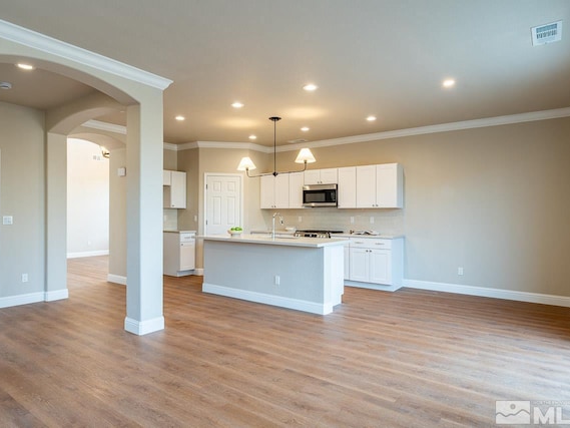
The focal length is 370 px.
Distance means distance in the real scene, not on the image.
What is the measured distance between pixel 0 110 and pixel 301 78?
4095 mm

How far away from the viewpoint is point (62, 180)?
547cm

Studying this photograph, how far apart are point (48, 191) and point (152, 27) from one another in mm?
3567

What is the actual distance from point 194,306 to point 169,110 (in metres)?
2.79

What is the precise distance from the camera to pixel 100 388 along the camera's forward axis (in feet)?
8.75

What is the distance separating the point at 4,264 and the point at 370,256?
542 cm

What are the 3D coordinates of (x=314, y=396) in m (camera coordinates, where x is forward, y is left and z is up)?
(2.61, -0.20, -1.27)

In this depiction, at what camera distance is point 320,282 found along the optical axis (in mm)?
4713

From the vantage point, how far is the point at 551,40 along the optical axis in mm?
3195

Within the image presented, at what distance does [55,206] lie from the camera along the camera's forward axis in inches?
212

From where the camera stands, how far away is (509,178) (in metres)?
5.71

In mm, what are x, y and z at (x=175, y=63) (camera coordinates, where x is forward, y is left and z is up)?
(3641, 1080, 1484)

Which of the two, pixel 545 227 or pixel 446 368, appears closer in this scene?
pixel 446 368

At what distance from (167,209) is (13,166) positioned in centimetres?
317

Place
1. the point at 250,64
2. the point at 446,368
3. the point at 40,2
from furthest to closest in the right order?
the point at 250,64
the point at 446,368
the point at 40,2

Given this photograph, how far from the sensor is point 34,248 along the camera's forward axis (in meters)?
5.24

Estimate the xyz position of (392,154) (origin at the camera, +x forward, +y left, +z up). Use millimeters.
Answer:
(6765, -1923, 1063)

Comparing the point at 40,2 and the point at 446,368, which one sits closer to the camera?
the point at 40,2

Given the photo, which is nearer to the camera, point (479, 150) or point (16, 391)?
point (16, 391)

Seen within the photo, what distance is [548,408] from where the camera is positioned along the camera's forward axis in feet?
8.22

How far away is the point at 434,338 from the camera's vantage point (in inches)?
152

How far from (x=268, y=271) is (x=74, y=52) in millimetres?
3393

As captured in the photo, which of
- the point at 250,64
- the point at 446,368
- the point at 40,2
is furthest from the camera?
the point at 250,64
